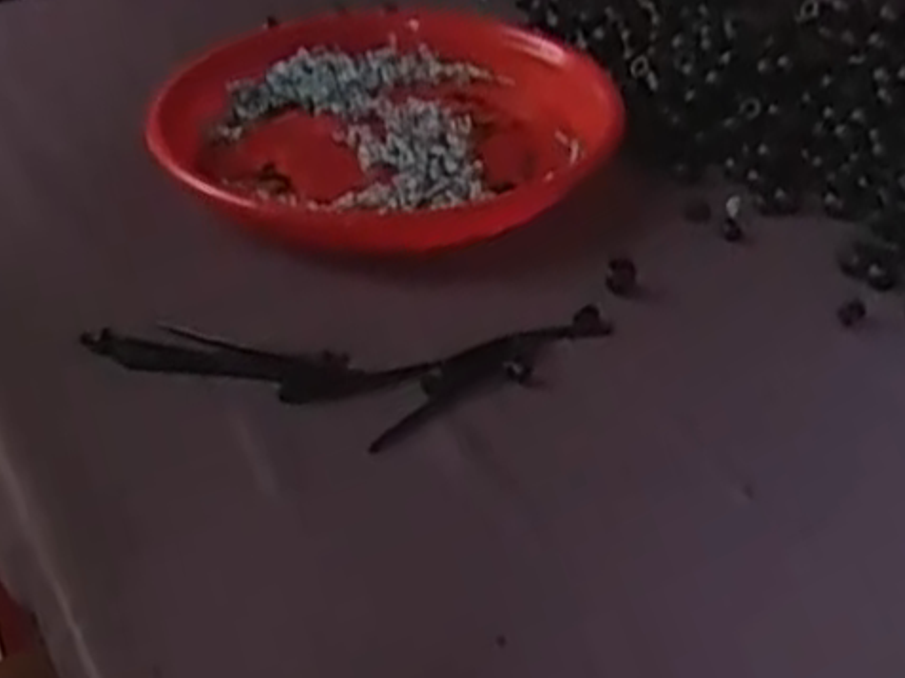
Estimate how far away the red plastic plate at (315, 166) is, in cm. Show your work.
Edges: (143, 131), (624, 131)
Actual span ≈ 26.3 cm
Span in the image = 624 - 143 = 481 px
Focal length ≈ 1350 px
Distance from the camera = focal length · actual span / span in the image = 1350 · 26.3 / 481 = 73.8 cm
